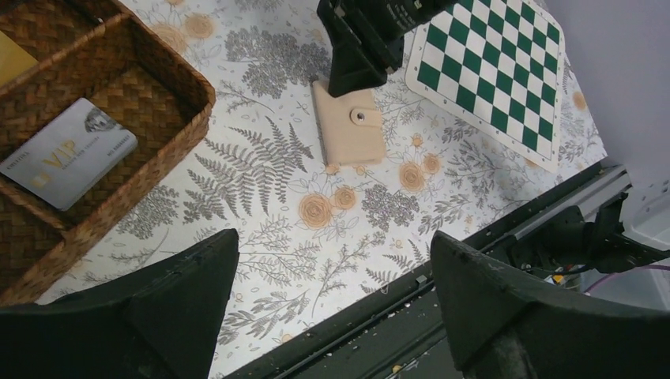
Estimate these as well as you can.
Who's farther from the camera here, the surface at <549, 325> or the surface at <400, 55>?
Answer: The surface at <400, 55>.
Out of the surface at <476, 30> and the surface at <289, 47>, which one is the farther away?
Answer: The surface at <476, 30>, I'd say.
What distance is there between the surface at <476, 30> and the surface at <654, 135> in centimetres?
Answer: Around 40.6 cm.
farther from camera: the surface at <386, 338> or the surface at <50, 257>?
Answer: The surface at <386, 338> is more distant.
Taking depth into account, what's the distance between the surface at <549, 325> and the surface at <386, 338> in centimetres?
Answer: I'd say 36.1 cm.
how far the surface at <50, 257> from the surface at <289, 47>
Measure in centimetres.
Answer: My estimate is 31.8 cm.
